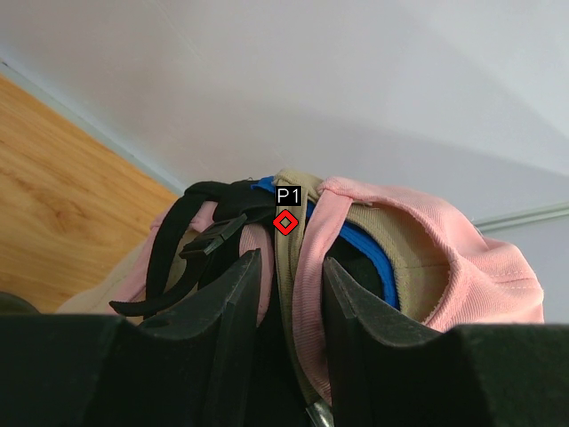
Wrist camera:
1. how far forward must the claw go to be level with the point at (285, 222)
0.6 in along the approach axis.
